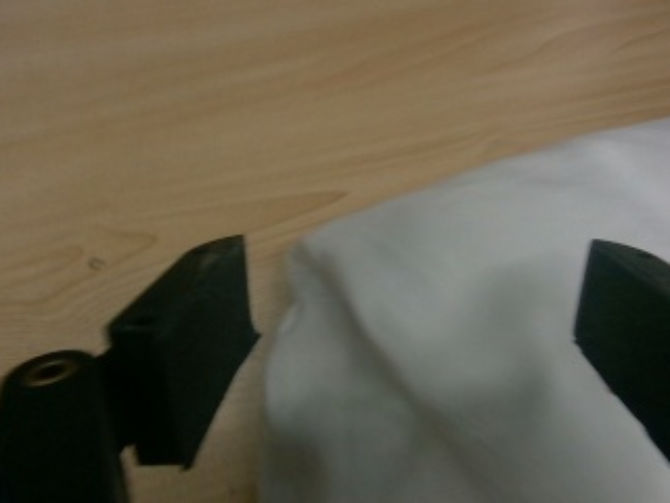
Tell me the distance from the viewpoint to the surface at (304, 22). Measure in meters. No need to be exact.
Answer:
0.24
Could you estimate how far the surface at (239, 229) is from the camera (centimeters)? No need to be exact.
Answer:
18
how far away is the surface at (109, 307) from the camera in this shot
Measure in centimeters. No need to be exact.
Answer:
16
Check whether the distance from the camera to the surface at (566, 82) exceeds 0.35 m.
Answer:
No
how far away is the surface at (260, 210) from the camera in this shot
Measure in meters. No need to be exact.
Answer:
0.18
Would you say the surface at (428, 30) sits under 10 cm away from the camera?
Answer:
No
